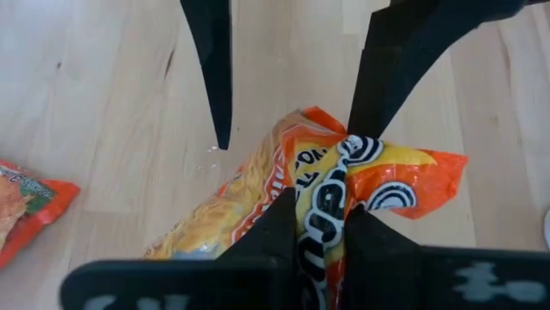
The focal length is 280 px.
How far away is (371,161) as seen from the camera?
0.282 ft

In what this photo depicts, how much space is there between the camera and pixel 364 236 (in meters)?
0.066

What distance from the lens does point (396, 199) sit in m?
0.087

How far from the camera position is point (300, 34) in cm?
23.5

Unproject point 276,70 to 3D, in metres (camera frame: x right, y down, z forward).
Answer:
(0.001, -0.068, 0.226)

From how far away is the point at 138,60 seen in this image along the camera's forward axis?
22.2 cm

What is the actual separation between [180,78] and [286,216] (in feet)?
0.586

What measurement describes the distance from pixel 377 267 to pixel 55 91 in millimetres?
255

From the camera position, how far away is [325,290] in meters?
0.075

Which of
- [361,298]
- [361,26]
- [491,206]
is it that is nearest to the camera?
[361,298]

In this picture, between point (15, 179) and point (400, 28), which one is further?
point (15, 179)

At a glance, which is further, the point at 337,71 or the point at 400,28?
the point at 337,71

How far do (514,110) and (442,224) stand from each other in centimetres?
11.7

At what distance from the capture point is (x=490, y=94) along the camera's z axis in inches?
9.02

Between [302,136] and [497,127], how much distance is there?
20.5 centimetres

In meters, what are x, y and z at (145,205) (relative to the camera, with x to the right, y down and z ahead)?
(-0.089, 0.034, 0.193)

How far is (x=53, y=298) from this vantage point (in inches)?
6.88

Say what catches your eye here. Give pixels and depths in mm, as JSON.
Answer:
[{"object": "orange noodle packet", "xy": [344, 194], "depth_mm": 79}]
